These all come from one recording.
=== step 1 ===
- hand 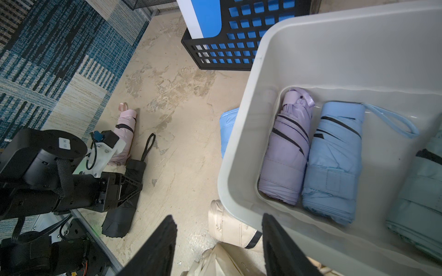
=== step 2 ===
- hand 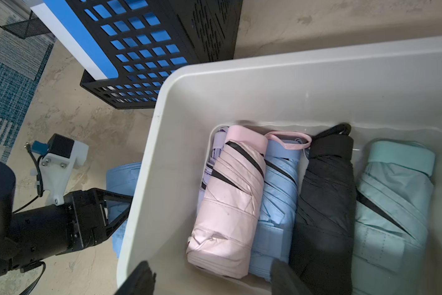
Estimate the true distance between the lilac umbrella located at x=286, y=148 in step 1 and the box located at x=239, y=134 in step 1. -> 96 mm
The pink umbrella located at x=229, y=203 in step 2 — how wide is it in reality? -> 62 mm
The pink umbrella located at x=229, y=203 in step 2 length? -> 154 mm
